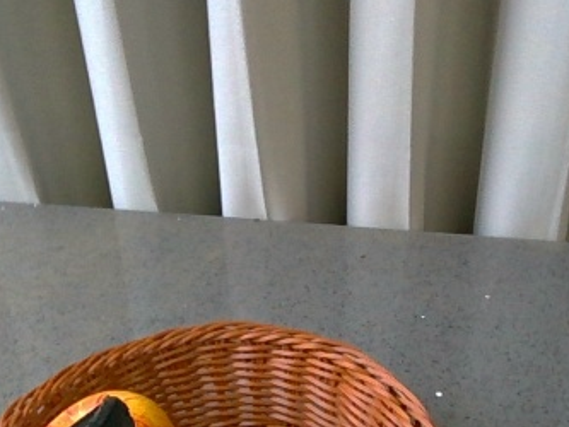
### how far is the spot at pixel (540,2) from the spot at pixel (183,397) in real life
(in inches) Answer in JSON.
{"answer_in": 16.6}

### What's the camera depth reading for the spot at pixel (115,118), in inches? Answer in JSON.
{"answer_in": 26.6}

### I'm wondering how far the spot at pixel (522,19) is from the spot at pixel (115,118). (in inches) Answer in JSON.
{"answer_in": 15.0}

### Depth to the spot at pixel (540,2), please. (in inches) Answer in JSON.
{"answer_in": 22.1}

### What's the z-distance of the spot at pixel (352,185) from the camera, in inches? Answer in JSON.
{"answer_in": 26.2}

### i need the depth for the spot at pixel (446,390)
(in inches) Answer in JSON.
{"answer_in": 18.2}

